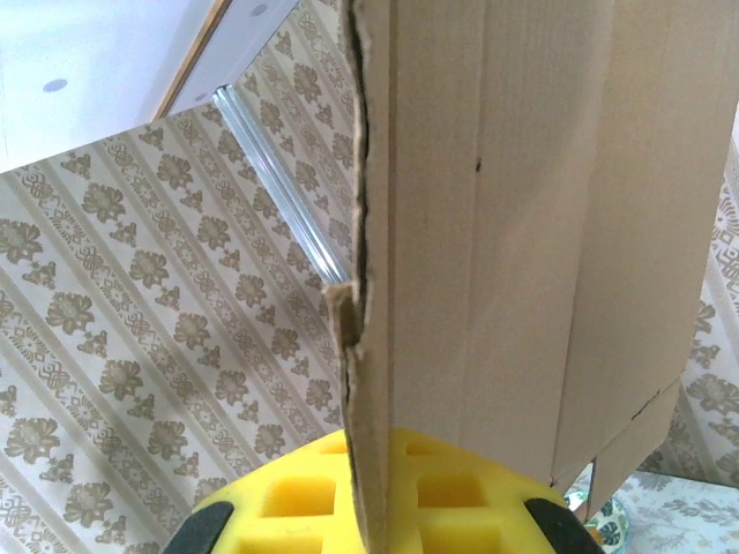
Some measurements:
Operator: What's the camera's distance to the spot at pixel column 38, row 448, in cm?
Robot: 67.9cm.
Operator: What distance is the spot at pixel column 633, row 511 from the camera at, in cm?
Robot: 69.7cm.
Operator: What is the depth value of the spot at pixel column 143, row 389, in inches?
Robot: 30.5in.
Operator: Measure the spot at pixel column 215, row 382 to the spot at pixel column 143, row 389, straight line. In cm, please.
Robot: 12.5cm.
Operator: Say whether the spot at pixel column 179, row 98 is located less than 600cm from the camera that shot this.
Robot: Yes.
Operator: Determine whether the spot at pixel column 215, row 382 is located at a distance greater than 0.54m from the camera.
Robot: Yes.
